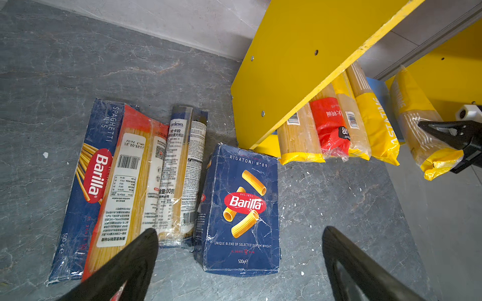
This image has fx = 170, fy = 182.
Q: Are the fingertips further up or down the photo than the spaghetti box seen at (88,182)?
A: down
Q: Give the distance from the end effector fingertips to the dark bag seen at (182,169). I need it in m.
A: 0.26 m
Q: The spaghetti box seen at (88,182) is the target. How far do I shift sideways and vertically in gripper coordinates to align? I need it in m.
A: 0.23 m left, then 0.08 m down
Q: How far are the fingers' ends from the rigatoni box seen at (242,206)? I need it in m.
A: 0.21 m
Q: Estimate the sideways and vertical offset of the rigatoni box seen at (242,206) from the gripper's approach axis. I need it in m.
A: 0.01 m right, then 0.14 m down
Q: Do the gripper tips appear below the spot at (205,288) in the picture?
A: no
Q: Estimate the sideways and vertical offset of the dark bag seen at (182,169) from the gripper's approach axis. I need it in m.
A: 0.11 m left, then 0.10 m down
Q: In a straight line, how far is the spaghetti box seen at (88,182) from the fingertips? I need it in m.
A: 0.29 m
